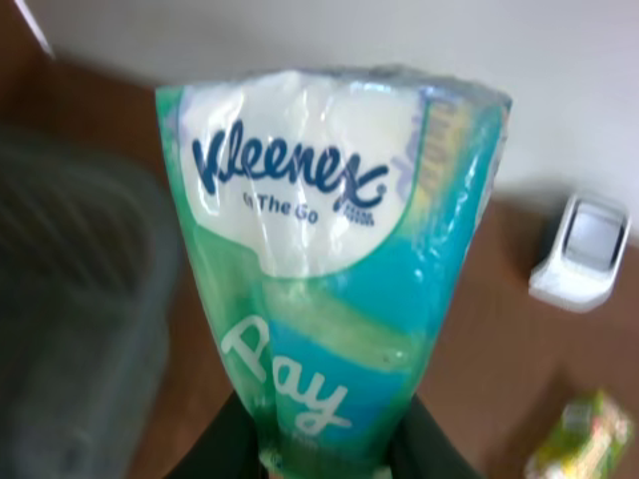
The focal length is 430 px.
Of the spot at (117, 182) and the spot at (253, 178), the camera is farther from the spot at (117, 182).
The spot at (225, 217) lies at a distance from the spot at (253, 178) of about 0.008 meters.
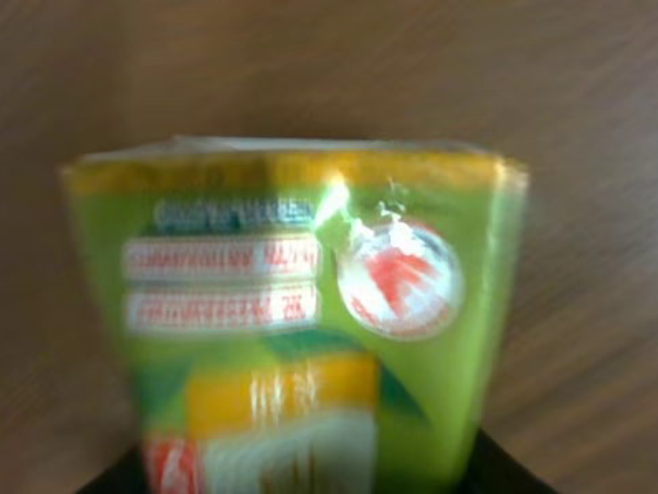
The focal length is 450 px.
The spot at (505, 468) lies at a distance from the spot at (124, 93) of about 0.116 meters.
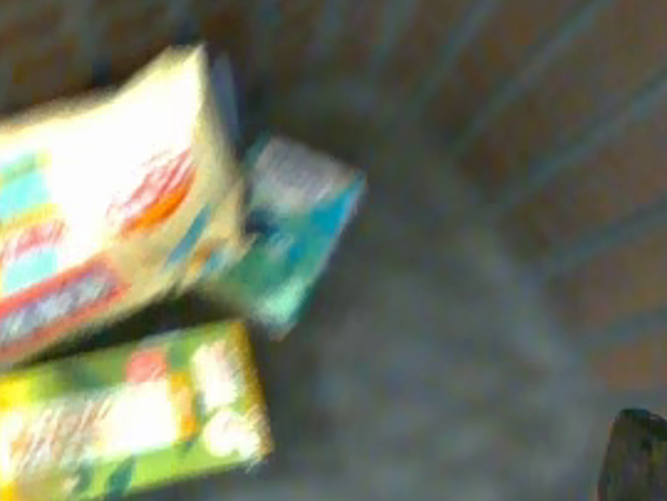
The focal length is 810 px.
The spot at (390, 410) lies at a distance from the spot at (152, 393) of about 0.109 meters.
